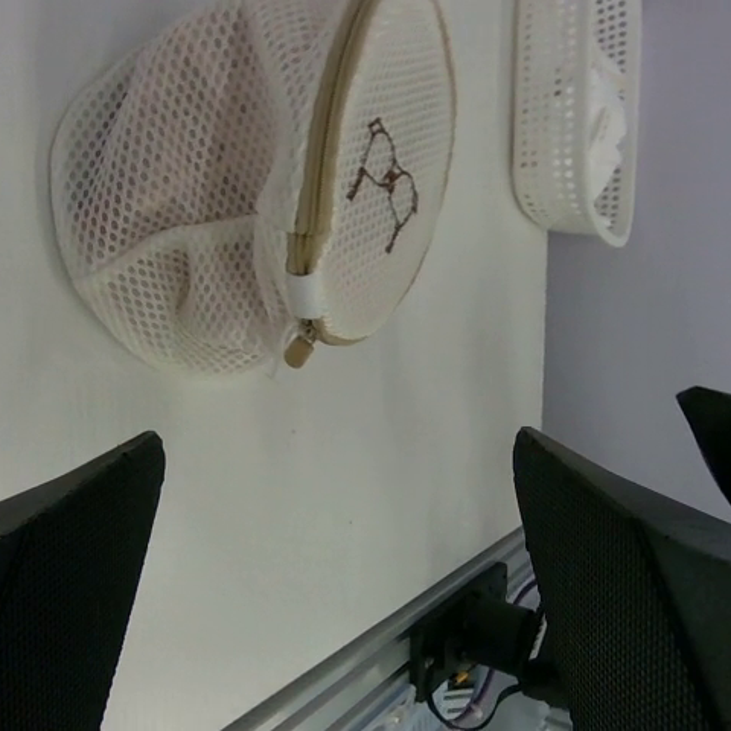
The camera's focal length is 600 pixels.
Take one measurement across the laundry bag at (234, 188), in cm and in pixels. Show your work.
Actual size ≈ 18.6 cm
Edges: (52, 188), (443, 188)
Size in the image = 443 - 52 = 391 px
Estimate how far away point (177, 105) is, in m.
0.23
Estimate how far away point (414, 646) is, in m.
0.51
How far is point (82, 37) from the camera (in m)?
0.26
